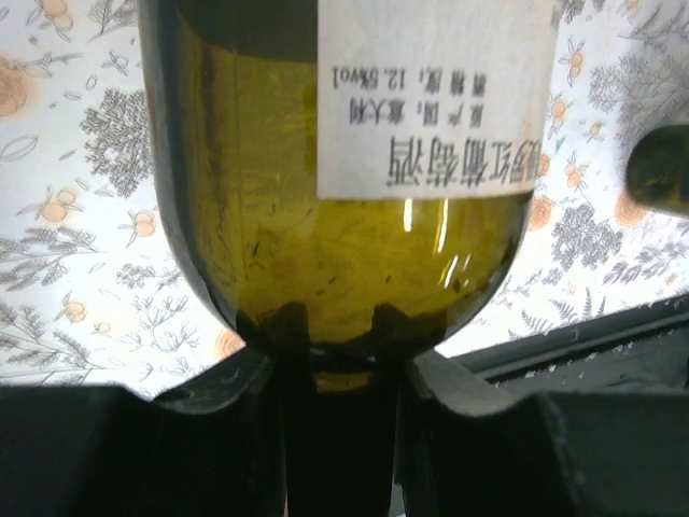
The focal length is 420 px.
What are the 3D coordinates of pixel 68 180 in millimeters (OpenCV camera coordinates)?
(-158, -47, 236)

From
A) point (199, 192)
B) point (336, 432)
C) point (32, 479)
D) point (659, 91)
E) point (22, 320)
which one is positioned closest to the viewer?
point (32, 479)

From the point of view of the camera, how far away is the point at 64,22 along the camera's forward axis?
214 mm

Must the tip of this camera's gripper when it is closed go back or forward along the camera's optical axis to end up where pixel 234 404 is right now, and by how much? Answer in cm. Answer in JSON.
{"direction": "back", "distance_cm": 7.8}

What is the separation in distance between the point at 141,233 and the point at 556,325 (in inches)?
14.17

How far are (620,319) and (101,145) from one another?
1.570ft

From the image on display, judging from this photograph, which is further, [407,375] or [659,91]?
[659,91]

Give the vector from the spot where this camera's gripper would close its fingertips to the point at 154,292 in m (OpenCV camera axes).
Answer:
(-0.122, 0.000, 0.121)

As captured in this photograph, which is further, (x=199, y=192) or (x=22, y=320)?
(x=22, y=320)

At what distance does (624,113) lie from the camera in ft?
1.12

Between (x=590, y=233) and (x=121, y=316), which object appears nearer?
(x=121, y=316)

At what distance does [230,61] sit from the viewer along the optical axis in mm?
52

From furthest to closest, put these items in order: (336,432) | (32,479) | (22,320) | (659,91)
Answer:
(659,91) > (22,320) > (336,432) > (32,479)

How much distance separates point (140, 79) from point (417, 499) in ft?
0.80

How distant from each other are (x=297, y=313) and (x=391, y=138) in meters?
0.03

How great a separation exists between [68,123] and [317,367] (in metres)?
0.23

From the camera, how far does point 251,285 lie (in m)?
0.06

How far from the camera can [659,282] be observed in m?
0.42

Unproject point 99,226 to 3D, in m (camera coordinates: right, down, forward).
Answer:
(-0.147, -0.021, 0.248)

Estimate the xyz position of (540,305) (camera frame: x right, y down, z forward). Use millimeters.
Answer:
(177, 39, 379)

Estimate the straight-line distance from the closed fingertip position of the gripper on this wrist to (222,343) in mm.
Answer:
173

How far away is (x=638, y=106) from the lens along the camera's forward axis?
0.34 meters

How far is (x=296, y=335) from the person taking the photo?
2.66 inches

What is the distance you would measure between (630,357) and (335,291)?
49.6 centimetres

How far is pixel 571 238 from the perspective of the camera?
365 millimetres

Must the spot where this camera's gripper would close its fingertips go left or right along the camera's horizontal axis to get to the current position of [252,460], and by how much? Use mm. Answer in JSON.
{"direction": "left", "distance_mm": 17}

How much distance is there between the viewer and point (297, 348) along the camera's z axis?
0.235 feet
